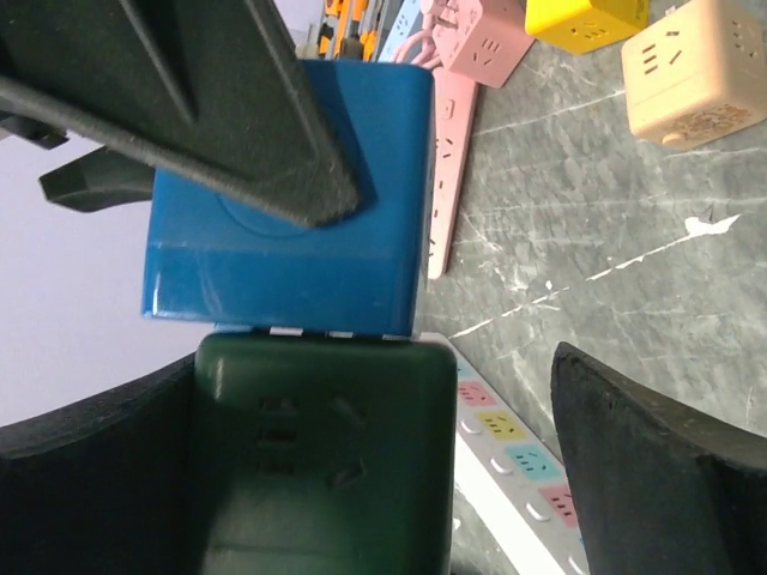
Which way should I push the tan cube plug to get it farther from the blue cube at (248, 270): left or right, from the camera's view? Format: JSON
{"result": "right"}
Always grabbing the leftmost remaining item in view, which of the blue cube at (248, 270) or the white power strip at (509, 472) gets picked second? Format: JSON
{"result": "the white power strip"}
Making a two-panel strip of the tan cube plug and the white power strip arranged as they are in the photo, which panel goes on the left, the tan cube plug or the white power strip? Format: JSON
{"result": "the white power strip"}
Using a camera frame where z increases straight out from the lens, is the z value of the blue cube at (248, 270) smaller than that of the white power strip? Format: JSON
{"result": "yes"}
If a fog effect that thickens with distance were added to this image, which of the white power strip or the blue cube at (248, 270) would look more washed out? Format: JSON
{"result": "the white power strip"}
